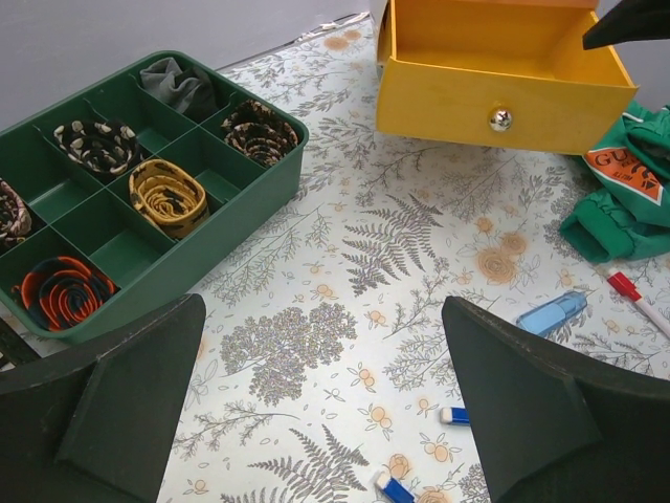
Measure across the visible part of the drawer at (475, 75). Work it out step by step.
True size ≈ 22.2 cm
Edges: (384, 74), (630, 79)
Apparent size = √((630 - 384)² + (79 - 74)²) = 246 px
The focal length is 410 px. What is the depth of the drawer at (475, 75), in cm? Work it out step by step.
Depth = focal length · true size / apparent size = 410 · 22.2 / 246 = 37.0 cm
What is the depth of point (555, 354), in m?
0.090
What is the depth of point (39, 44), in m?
0.473
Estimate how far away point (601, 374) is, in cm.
7.7
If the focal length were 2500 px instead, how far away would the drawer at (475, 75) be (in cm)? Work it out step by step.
Depth = focal length · true size / apparent size = 2500 · 22.2 / 246 = 225.6 cm
